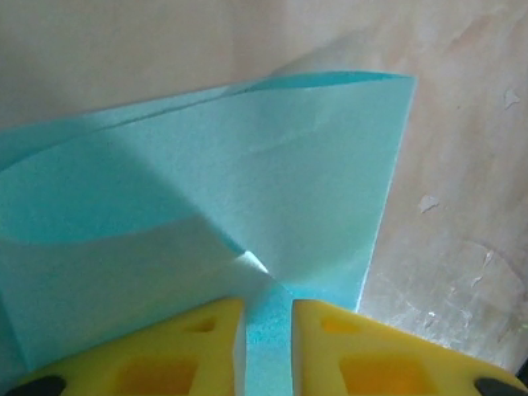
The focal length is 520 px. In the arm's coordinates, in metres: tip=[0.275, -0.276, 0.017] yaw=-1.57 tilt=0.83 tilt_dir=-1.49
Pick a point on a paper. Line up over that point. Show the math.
Paper: pixel (245, 170)
Spot straight below the gripper: (253, 315)
Gap right in the picture: about -0.001 m
Gap up in the picture: about 0.029 m
Picture right, in the arm's axes = (cos(yaw), sin(yaw)) = (cos(-1.57), sin(-1.57)) = (0.001, -1.000)
Picture up, in the arm's axes = (-sin(yaw), cos(yaw)) = (1.000, 0.001)
Move = gap right * picture right + gap up * picture up = -0.001 * (0.001, -1.000) + 0.029 * (1.000, 0.001) = (0.029, 0.001) m
Goal = tip + move = (0.275, -0.276) + (0.029, 0.001) = (0.304, -0.275) m
Distance to move = sqrt(0.029^2 + 0.001^2) = 0.029 m
Already lined up (within 0.02 m)? 0.029 >= 0.02, so no
